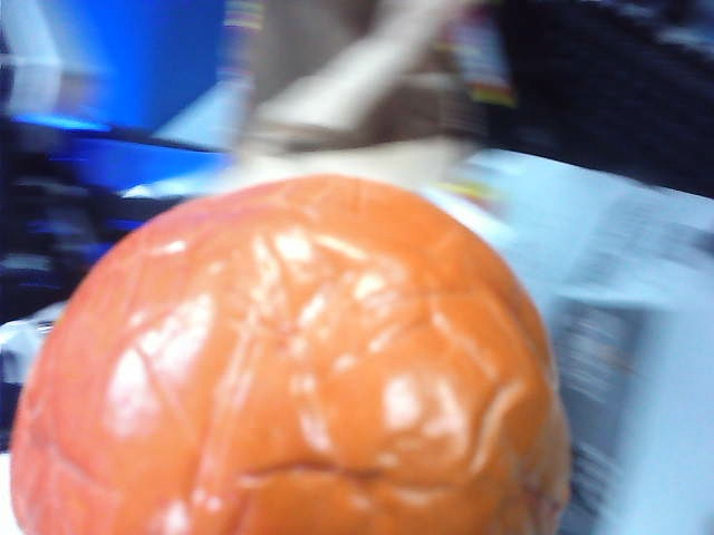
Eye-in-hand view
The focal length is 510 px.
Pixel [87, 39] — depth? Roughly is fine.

48 cm

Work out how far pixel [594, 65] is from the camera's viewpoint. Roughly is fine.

46 cm

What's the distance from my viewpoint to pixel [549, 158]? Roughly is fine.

45 cm

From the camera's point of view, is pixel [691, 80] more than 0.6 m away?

no

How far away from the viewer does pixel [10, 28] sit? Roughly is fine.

17 cm

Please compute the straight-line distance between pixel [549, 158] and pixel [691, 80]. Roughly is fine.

13 cm

